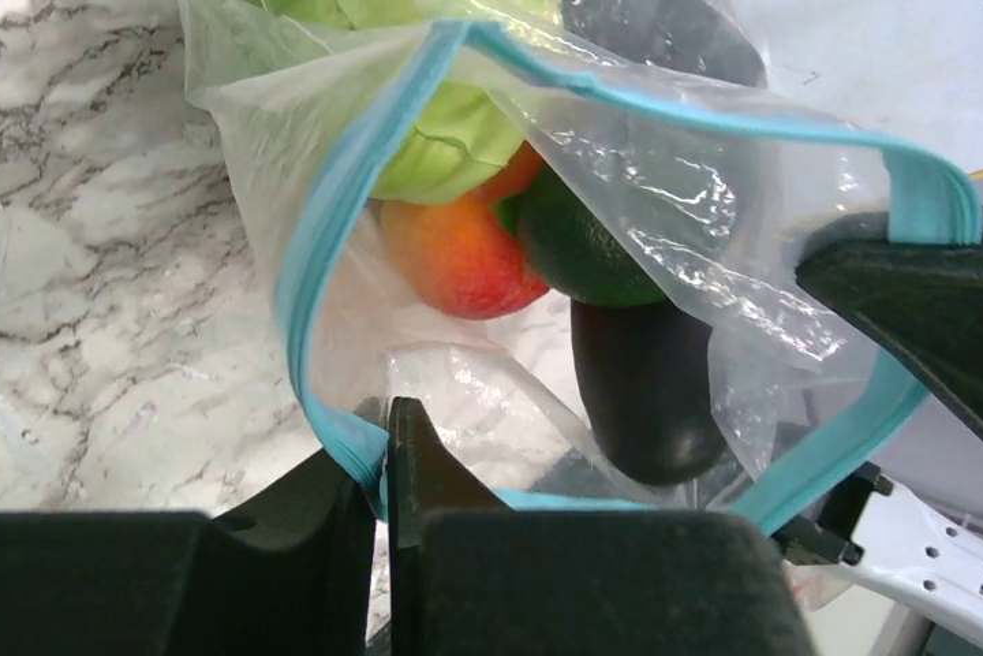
> Along the gripper's forward direction, how far do the fingertips have left to the light blue zipper strip @ [935, 211]? Report lengths in centimeters. A rough figure will do.
Approximately 1 cm
> Please report the left/right offset of the light blue zipper strip @ [935, 211] from the gripper. Report lengths in centimeters. A rough figure will do.
Right: 11 cm
